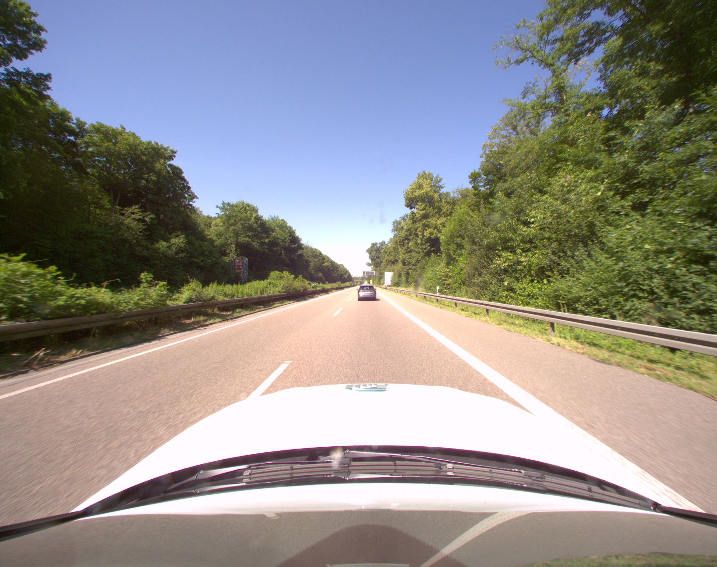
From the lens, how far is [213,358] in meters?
5.74

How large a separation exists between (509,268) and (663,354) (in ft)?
29.7

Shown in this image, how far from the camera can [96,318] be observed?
6718 millimetres

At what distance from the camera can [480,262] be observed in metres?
16.4

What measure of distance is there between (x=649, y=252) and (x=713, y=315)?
7.66 feet

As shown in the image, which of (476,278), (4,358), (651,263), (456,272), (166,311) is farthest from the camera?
(456,272)

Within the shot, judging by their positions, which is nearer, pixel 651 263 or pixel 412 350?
pixel 412 350

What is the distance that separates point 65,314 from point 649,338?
11797mm

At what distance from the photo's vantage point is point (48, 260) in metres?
19.9

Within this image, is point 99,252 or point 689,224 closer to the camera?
point 689,224

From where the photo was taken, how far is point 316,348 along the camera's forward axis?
21.3 feet

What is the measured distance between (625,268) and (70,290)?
13.9m

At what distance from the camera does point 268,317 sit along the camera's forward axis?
12787mm

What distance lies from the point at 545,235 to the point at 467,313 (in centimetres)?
490

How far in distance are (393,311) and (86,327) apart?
11770mm

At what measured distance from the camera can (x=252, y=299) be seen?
1609 centimetres

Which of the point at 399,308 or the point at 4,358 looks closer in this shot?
the point at 4,358

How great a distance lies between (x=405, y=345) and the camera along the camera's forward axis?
671 centimetres

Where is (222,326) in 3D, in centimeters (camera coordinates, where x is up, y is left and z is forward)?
(-166, 529, 1006)

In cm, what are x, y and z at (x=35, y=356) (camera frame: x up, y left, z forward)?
(-146, 654, 535)

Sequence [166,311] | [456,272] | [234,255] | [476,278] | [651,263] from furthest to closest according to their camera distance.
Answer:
[234,255]
[456,272]
[476,278]
[166,311]
[651,263]

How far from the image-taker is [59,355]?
568cm

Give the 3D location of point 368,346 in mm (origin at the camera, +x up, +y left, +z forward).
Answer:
(-1554, -129, 6566)
